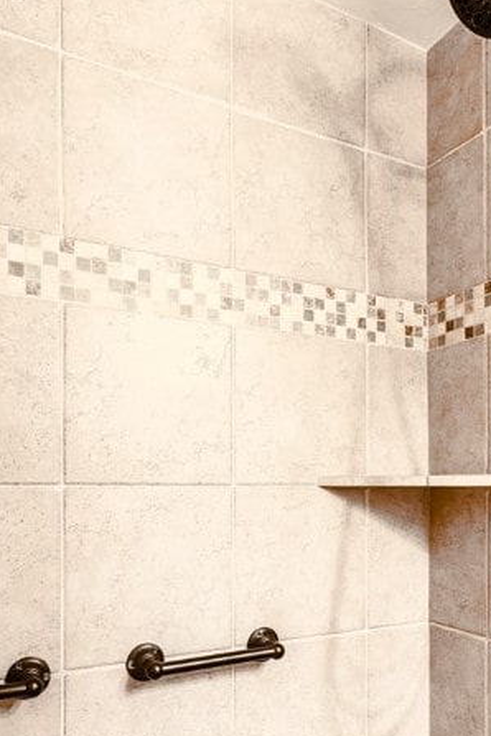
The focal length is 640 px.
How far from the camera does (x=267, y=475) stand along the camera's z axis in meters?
1.11

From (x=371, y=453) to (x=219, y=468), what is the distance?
1.08 feet

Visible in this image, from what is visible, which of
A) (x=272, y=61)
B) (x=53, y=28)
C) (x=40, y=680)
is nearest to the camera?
(x=40, y=680)

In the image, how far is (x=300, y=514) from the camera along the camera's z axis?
1133mm

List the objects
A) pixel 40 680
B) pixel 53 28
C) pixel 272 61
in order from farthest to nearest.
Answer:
1. pixel 272 61
2. pixel 53 28
3. pixel 40 680

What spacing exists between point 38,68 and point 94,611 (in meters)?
0.81

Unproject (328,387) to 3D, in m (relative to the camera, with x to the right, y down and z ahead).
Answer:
(0.15, 0.04, 1.20)

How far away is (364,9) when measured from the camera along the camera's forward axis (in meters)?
1.30

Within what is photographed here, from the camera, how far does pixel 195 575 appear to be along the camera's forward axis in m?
1.02

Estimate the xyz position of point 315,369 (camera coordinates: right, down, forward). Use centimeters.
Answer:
(13, 1, 119)

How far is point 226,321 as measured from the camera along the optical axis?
111cm

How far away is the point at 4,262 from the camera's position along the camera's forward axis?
0.95 metres

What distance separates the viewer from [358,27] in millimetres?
1319

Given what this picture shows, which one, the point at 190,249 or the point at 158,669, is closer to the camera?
the point at 158,669

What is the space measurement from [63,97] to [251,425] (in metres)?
0.59

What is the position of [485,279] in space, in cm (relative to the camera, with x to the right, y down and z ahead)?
(44, -16, 120)

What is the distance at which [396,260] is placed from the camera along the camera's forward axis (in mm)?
1313

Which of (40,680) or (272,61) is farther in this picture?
(272,61)

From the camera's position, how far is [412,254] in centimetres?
134

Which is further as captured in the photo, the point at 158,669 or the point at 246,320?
the point at 246,320

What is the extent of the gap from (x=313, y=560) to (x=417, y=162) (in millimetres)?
831

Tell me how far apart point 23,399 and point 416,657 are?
893mm

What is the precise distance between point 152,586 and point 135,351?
0.37 meters
